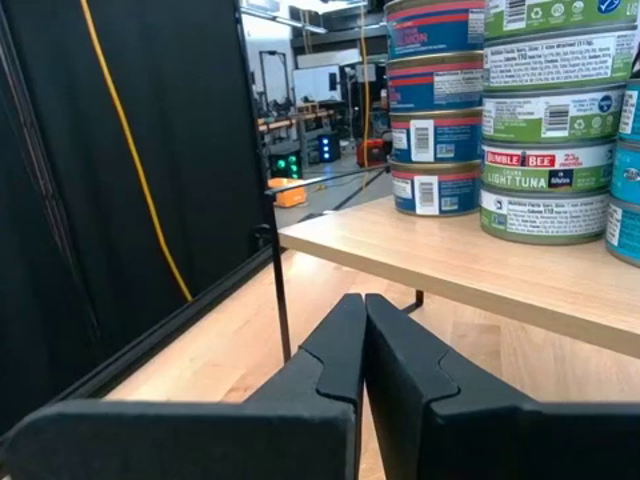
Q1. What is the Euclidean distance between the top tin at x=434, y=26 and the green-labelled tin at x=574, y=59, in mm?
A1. 113 millimeters.

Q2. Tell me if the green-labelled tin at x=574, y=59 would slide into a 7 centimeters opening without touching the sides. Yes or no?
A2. Yes.

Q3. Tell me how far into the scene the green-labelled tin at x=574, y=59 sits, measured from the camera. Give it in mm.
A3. 241 millimeters.

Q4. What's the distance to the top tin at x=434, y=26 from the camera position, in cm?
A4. 31.9 centimeters.

